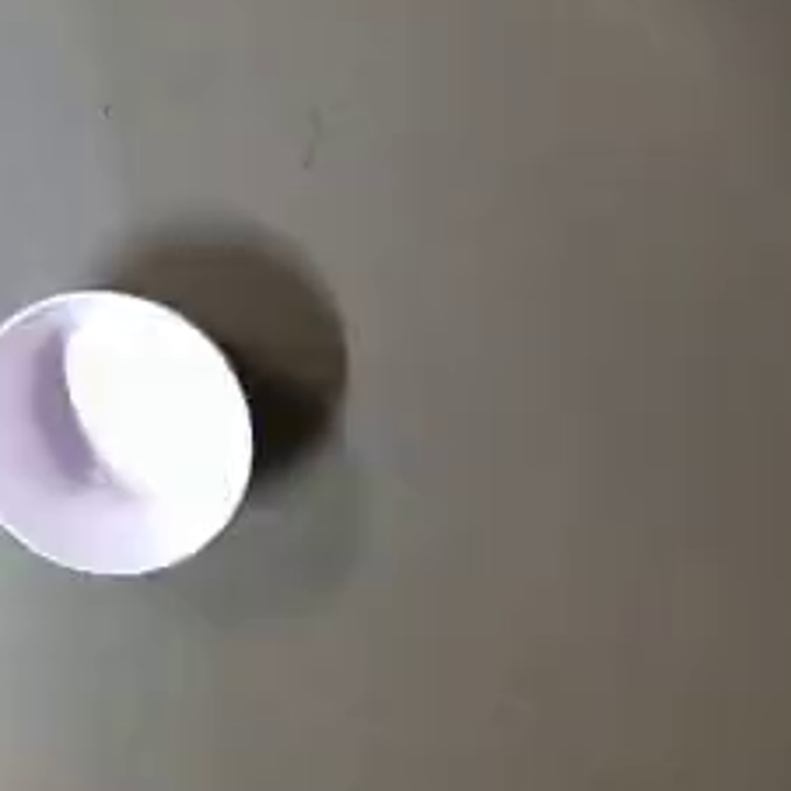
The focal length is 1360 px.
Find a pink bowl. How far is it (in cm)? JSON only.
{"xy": [103, 411], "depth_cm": 59.4}
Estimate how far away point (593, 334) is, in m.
0.578
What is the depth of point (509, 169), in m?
0.560
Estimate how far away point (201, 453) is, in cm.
59.7
